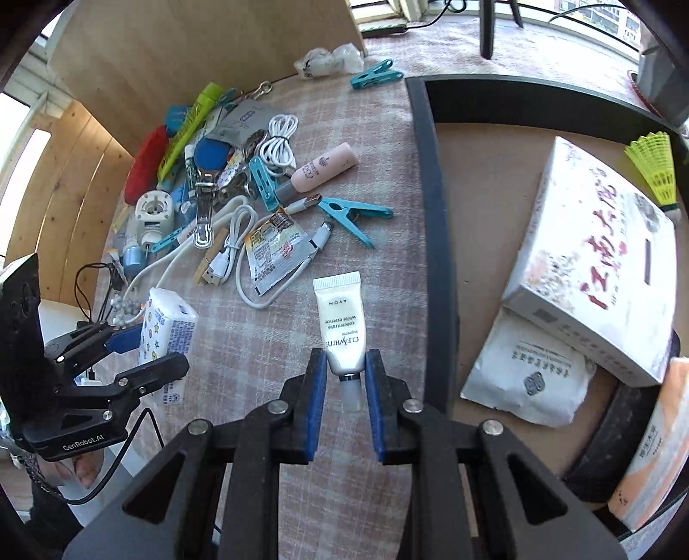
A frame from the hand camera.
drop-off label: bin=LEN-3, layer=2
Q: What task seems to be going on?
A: Sorting cluttered items into a tray
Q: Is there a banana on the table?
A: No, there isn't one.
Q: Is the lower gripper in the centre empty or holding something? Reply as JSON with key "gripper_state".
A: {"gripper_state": "holding something"}
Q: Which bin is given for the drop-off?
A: LEN-3
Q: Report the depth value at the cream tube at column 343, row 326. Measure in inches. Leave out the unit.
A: 5
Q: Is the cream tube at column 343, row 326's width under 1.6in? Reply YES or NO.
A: YES
